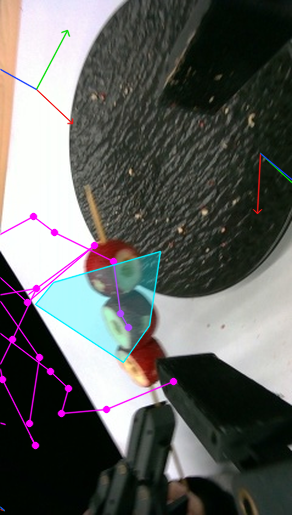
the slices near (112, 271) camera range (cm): 13.4
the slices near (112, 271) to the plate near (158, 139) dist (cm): 12.1
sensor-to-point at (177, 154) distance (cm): 19.4
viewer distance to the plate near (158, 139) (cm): 20.0
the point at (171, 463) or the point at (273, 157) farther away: point at (171, 463)
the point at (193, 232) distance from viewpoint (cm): 20.4
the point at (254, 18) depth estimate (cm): 6.2
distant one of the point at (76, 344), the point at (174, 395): point at (76, 344)
